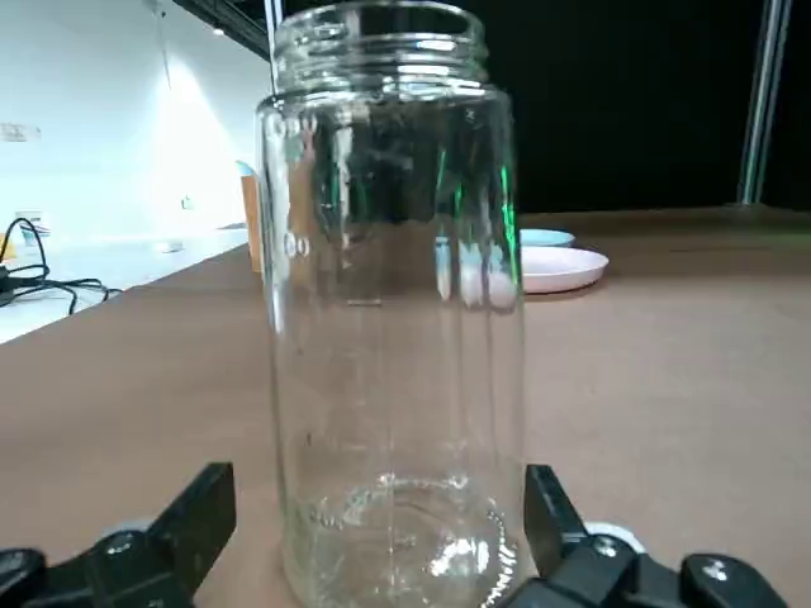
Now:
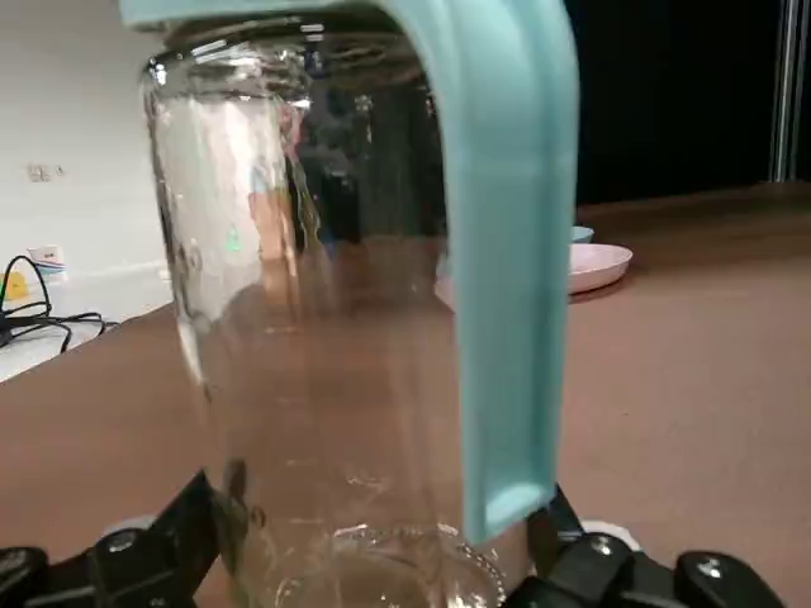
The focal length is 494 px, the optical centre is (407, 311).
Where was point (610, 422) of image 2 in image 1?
[582, 395]
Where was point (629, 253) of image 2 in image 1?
[605, 259]
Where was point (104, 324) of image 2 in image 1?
[107, 291]
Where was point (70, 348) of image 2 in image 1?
[77, 311]
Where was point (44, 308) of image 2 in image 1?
[42, 271]
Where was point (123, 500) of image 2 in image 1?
[168, 436]
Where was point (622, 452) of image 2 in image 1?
[591, 417]
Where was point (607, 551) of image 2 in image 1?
on the gripper
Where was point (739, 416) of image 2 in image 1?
[686, 395]
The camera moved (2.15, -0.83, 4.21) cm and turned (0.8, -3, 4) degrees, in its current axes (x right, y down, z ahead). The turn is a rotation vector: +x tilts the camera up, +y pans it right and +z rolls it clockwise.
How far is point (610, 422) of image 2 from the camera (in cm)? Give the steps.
Same point in image 1: (582, 395)
Lens distortion: small
Corrected for the turn = (582, 395) rotated by (-0.8, 3, -4) degrees = (618, 390)
Shift in y = 390 - 422 = -32 px
Pixels from centre = 390 - 311 = 79 px
Depth = (focal length * move down - pixels from centre * move ahead) / shift = (494 * (-0.83) - 79 * 4.21) / (-32) = (-410.02 - 332.59) / (-32) = -742.61 / (-32) = 23.2 cm
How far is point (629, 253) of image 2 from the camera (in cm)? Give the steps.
Same point in image 1: (605, 259)
Lens distortion: small
Corrected for the turn = (605, 259) rotated by (-0.8, 3, -4) degrees = (631, 250)
Shift in y = 250 - 253 = -3 px, too small to triangulate
Depth by eye ~ 48.9 cm
